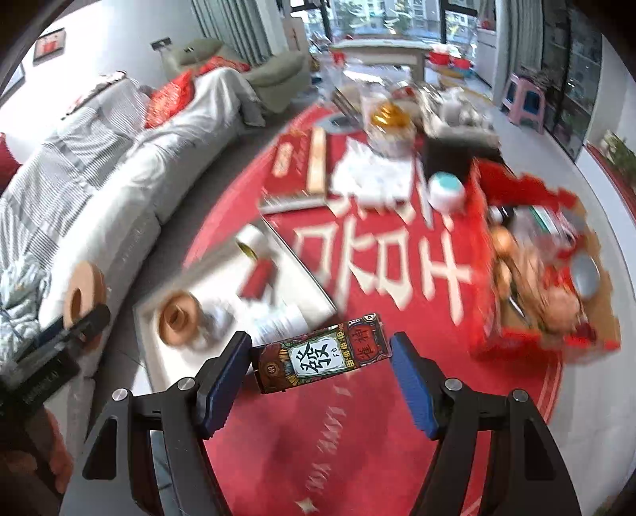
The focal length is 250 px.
- Range to the printed box near (323,358)? Roughly is fine.
- 11 cm
- depth from camera for the red cloth near (357,456)
Roughly is fine.
- 22 cm
- Estimate the real-world distance between point (302,80) and the red cloth near (357,456). Roughly is fine.
- 237 cm
- Compare the depth of point (302,80) and the white roll near (251,239); which is closer to the camera?
- the white roll near (251,239)
- How far off is the red spool near (260,280) from whoever took this picture? Roughly is fine.
- 33 cm
